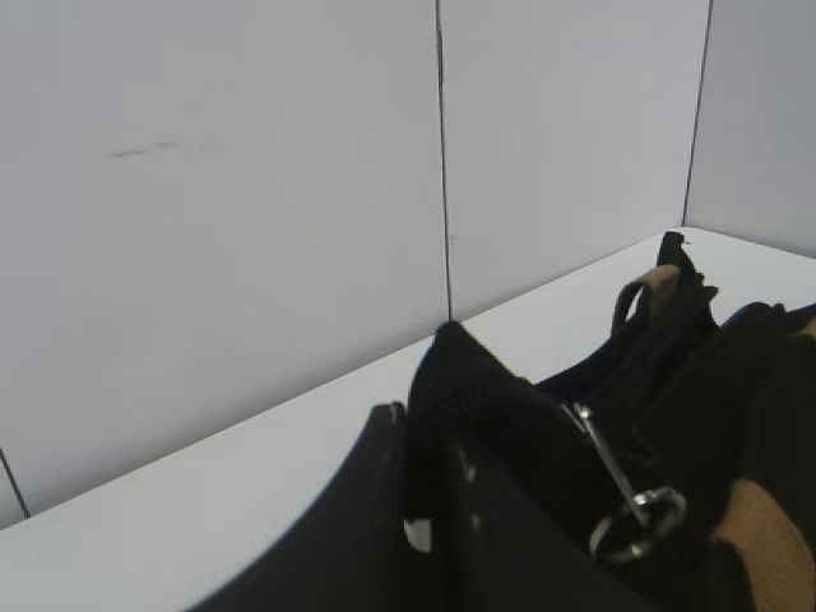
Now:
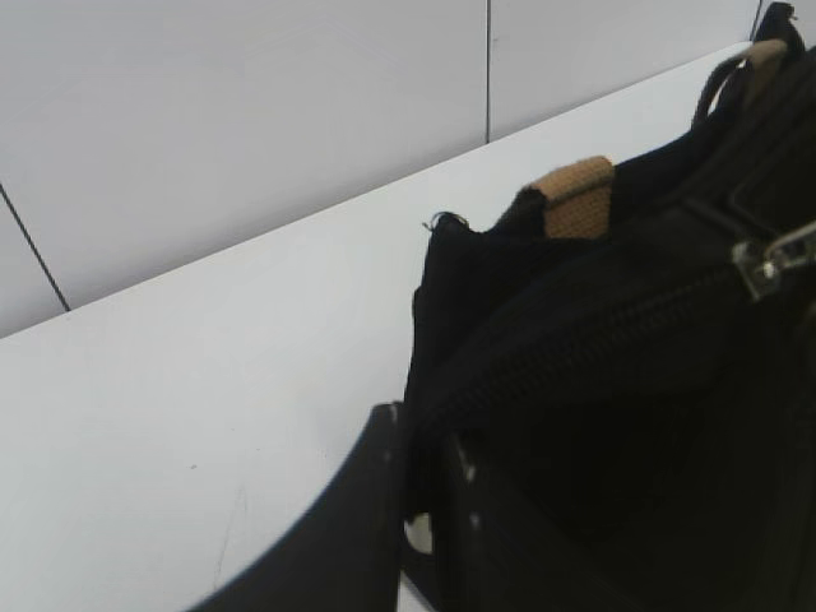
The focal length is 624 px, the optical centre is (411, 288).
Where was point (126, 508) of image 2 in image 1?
out of view
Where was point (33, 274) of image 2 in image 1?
out of view
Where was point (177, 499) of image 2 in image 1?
out of view
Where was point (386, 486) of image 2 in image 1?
on the gripper
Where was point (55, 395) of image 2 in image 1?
out of view
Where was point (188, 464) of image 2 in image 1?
out of view
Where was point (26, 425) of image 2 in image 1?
out of view
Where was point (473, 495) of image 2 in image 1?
on the gripper
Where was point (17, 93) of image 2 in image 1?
out of view
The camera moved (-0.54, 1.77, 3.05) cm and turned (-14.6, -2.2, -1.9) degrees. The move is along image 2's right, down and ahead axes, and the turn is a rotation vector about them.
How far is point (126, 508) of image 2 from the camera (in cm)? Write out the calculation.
In image 1: out of view, so can't triangulate
Estimated depth ~ 38.3 cm
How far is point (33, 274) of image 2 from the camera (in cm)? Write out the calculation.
In image 1: out of view, so can't triangulate
Estimated depth ~ 51.8 cm
